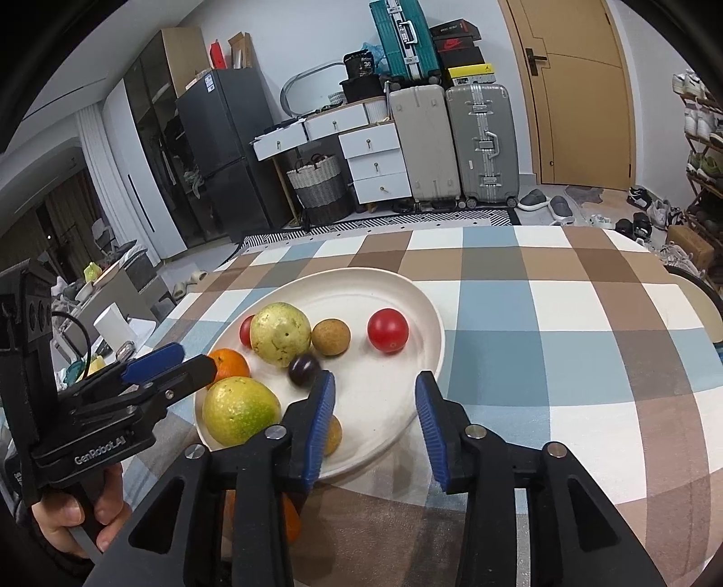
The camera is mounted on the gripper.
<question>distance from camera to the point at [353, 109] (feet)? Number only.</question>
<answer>4.5</answer>
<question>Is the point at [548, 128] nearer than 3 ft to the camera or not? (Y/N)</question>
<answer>N.</answer>
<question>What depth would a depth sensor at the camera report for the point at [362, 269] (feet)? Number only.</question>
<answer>0.8</answer>
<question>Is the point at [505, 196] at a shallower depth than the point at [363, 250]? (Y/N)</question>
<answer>N.</answer>
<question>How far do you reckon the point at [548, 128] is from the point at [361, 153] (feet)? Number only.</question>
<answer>5.0</answer>
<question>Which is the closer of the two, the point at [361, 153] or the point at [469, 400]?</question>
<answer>point at [469, 400]</answer>
